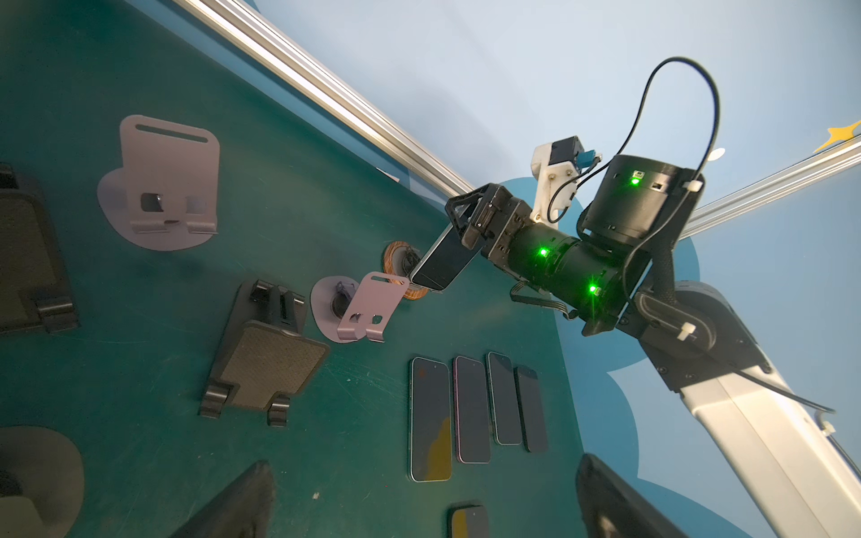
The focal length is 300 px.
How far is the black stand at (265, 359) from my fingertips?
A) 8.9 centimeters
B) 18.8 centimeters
B
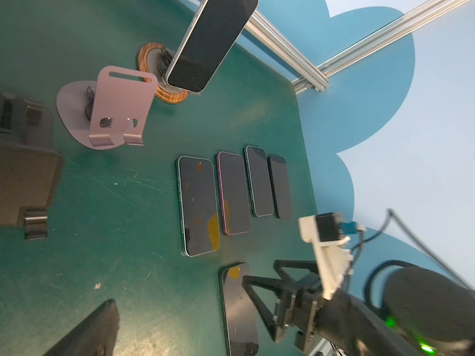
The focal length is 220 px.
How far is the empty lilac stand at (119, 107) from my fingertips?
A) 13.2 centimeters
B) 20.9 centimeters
B
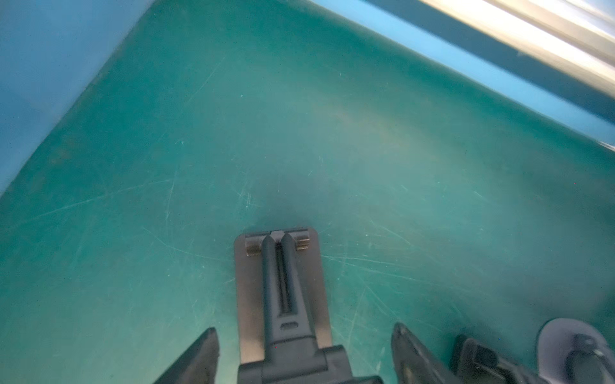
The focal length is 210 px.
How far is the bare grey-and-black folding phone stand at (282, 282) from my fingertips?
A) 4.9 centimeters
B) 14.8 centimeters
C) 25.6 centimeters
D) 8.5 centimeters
A
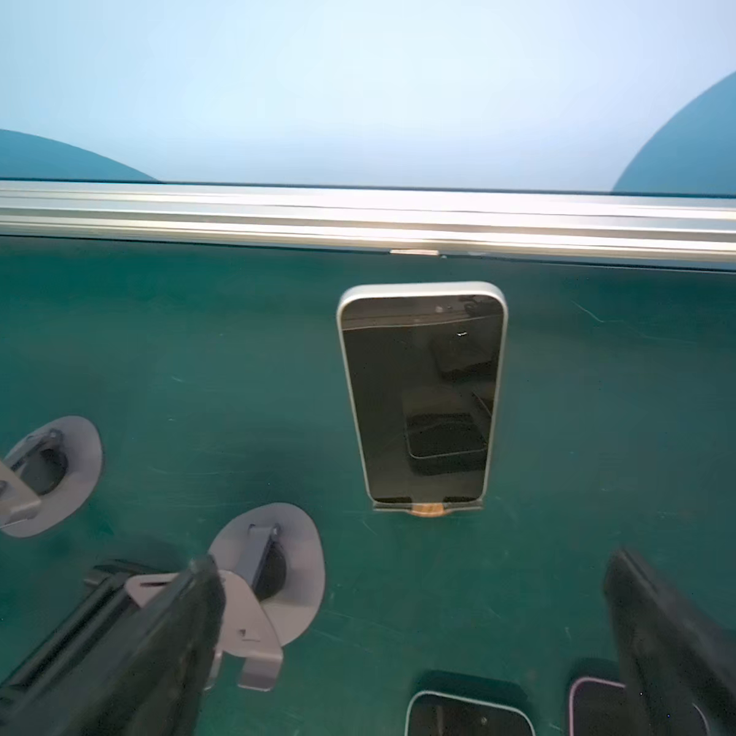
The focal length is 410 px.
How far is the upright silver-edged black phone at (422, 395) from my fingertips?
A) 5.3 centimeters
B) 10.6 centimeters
B
